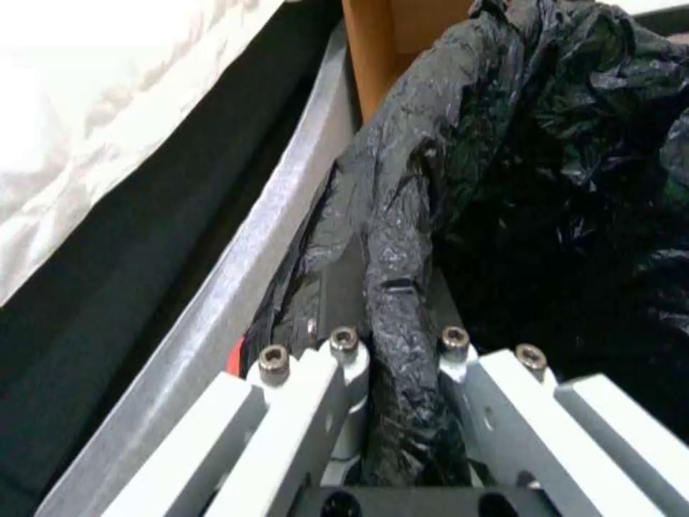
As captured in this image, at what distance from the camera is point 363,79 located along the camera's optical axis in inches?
28.68

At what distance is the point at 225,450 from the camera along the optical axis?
71 mm

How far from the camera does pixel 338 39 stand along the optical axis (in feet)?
2.527

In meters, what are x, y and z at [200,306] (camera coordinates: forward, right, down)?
(0.409, -0.168, 0.042)

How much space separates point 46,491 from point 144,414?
8.3 cm

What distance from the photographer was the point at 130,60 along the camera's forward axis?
297 mm

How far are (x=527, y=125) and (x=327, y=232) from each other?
0.346 ft

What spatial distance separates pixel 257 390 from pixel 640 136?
0.604 ft

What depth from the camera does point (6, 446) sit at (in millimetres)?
273

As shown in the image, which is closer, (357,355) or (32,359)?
(357,355)

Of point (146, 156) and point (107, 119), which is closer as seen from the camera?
point (107, 119)

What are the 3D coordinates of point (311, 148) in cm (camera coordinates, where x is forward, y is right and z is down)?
(58.1, -5.4, -13.7)

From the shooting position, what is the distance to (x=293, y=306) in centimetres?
11.2

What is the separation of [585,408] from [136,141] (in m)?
0.362

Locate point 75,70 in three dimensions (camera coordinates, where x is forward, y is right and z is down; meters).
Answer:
(0.255, -0.198, -0.104)

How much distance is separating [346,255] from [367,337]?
1.02 inches

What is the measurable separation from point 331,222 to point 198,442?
70 mm

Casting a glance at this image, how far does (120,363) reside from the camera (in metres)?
0.353

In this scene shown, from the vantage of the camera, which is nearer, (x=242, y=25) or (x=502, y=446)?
(x=502, y=446)

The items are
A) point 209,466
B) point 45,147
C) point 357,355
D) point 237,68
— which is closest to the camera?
point 209,466

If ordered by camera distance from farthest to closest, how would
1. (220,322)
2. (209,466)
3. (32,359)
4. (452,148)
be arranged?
(220,322) → (32,359) → (452,148) → (209,466)

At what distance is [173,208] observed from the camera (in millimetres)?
396

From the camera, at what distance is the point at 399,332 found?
9.2 centimetres
